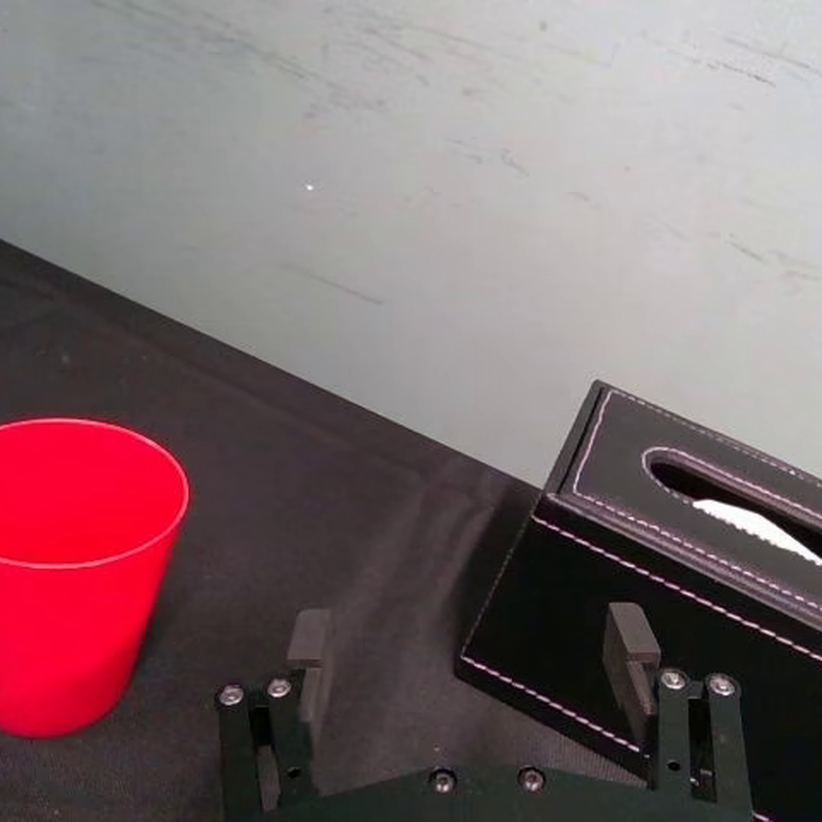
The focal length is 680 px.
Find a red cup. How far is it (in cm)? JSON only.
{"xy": [52, 571], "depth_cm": 15.7}
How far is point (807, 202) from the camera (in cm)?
56.8
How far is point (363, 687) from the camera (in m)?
0.256
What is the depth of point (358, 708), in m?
0.247
